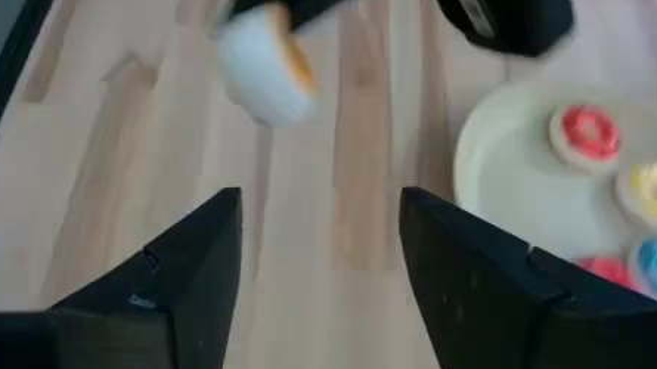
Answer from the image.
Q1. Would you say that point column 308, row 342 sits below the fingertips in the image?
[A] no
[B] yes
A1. [B]

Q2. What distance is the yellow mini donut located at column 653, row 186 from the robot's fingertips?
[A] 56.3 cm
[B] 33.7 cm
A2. [B]

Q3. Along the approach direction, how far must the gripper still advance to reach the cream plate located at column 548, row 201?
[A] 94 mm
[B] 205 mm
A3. [B]

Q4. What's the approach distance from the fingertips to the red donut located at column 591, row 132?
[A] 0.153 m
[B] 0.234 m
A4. [B]

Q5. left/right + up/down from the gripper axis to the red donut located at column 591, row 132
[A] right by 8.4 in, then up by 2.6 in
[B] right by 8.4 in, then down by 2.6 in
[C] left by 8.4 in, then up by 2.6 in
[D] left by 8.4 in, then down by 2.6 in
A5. [B]

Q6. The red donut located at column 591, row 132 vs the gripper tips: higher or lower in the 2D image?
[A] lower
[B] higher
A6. [B]

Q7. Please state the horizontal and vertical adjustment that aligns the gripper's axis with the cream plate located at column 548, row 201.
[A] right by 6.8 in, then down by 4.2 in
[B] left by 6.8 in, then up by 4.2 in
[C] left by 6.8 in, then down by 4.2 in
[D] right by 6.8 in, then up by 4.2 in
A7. [A]

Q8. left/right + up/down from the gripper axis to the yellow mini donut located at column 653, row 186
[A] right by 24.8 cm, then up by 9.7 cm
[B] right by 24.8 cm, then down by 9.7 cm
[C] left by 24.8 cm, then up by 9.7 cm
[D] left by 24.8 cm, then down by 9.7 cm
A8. [B]

